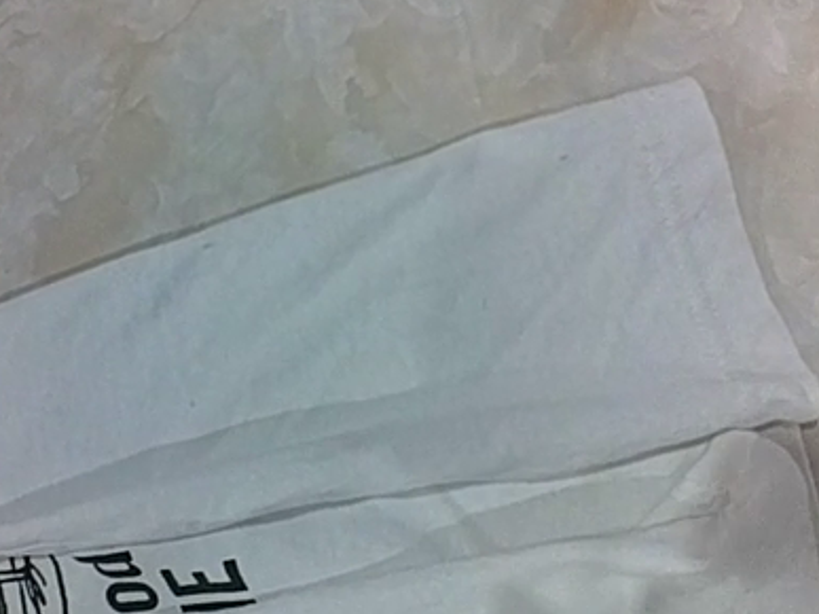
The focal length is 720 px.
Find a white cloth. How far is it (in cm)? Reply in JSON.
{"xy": [528, 301], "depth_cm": 21.7}
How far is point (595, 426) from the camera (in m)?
0.205
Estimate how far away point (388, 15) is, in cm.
25.1
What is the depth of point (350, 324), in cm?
22.9
